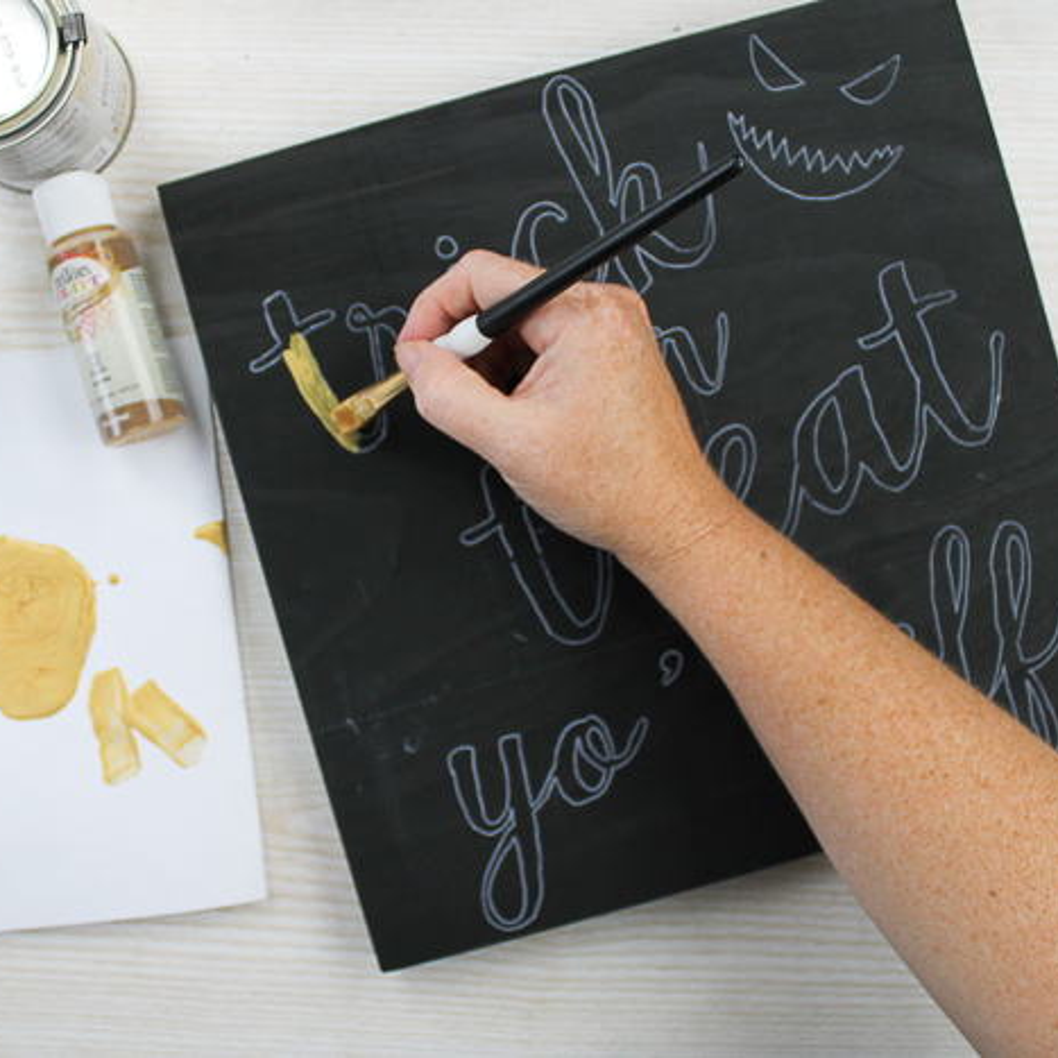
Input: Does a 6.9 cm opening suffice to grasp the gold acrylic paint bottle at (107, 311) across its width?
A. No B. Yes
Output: B.
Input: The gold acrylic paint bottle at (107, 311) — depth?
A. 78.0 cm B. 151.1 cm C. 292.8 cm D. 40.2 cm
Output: D.
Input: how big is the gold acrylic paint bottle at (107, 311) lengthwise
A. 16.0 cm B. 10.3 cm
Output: B.
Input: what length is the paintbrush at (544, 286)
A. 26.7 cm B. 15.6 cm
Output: B.
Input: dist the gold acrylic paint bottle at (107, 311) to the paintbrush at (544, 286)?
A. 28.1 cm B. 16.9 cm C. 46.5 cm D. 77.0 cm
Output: B.
